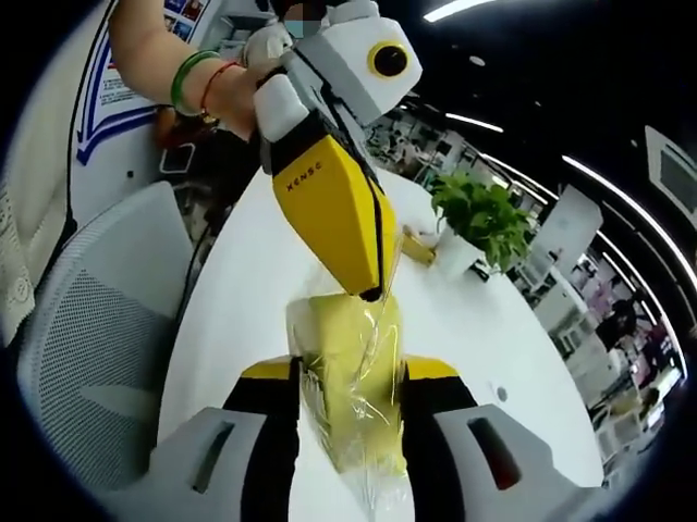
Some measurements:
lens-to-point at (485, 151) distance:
440.0 centimetres.
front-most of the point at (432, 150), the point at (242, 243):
The point at (242, 243).
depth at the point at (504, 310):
67.0 centimetres.
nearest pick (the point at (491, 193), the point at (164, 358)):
The point at (164, 358).
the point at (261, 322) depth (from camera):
31.9 centimetres.
